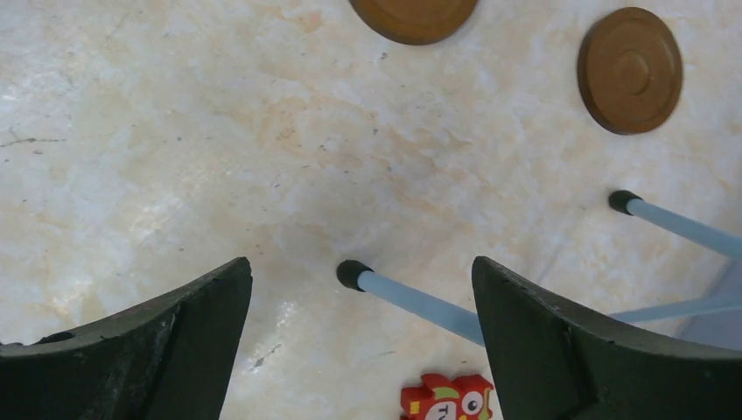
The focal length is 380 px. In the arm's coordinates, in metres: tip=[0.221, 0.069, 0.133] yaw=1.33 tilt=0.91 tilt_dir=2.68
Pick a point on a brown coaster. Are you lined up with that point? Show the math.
Brown coaster: pixel (629, 61)
Spot straight below the gripper: (316, 243)
Error right in the image ≈ 0.271 m
Error up in the image ≈ 0.157 m
Image right, in the arm's axes = (cos(yaw), sin(yaw)) = (cos(1.33), sin(1.33)) = (0.238, 0.971)
Image up, in the arm's axes = (-sin(yaw), cos(yaw)) = (-0.971, 0.238)
Move = error right × image right + error up × image up = 0.271 × (0.238, 0.971) + 0.157 × (-0.971, 0.238) = (-0.088, 0.301) m
Goal = tip + move = (0.221, 0.069) + (-0.088, 0.301) = (0.133, 0.370) m
Distance to move = √((-0.088)² + 0.301²) = 0.314 m
Lined up (within 0.02 m)? 0.314 ≥ 0.02, so no
